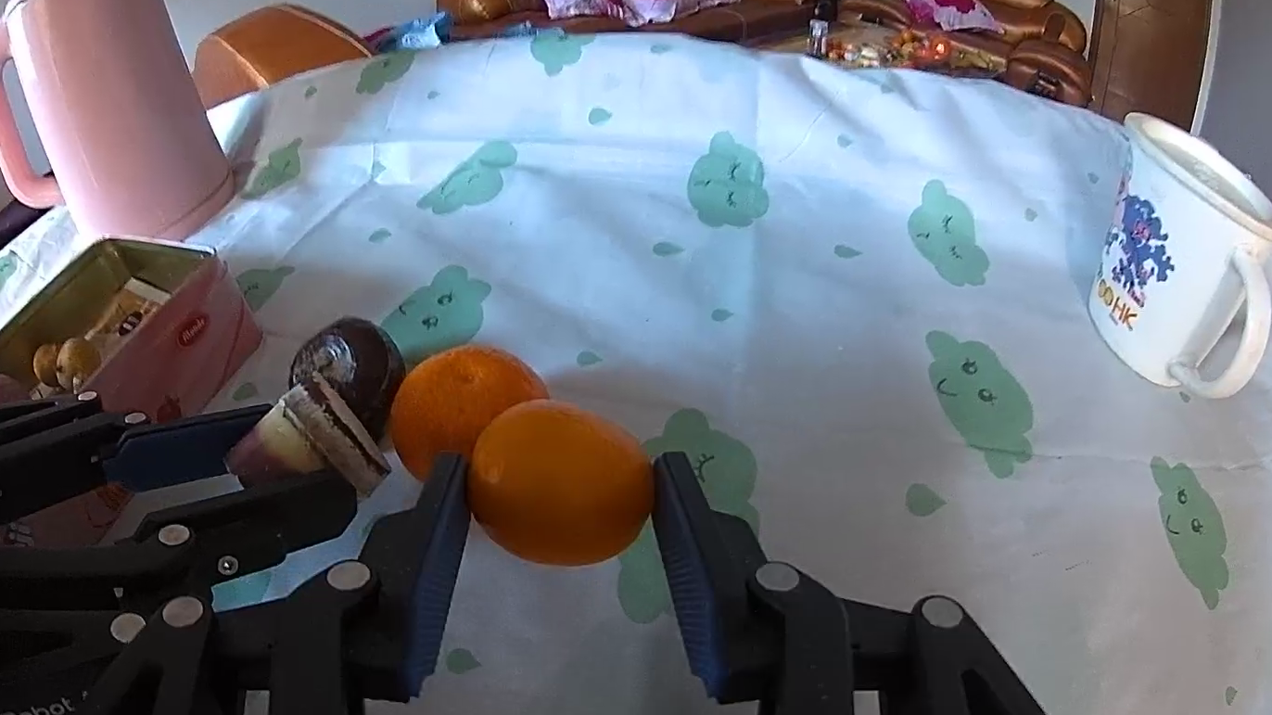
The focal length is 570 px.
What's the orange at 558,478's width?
3.8 cm
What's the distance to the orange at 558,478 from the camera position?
10.7 cm
